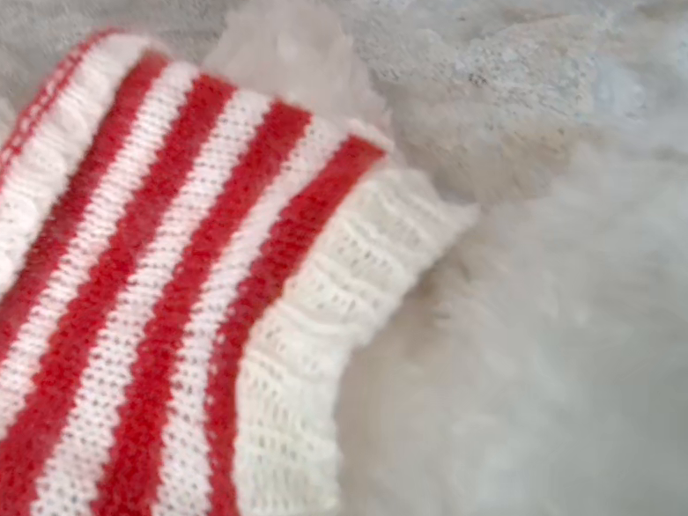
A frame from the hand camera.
What's the depth to the spot at (175, 247)?
about 10.7 centimeters

What's the depth to the spot at (319, 439)?
about 10.0 centimeters

What's the depth to the spot at (2, 15)?
about 25.8 centimeters

What's the depth to the spot at (56, 172)?
about 10.5 centimeters

What's the depth to the spot at (479, 105)?
about 23.7 centimeters

What's the depth to the spot at (407, 194)?
about 11.6 centimeters

What depth would a depth sensor at the camera report for the spot at (380, 212)?
about 11.3 centimeters

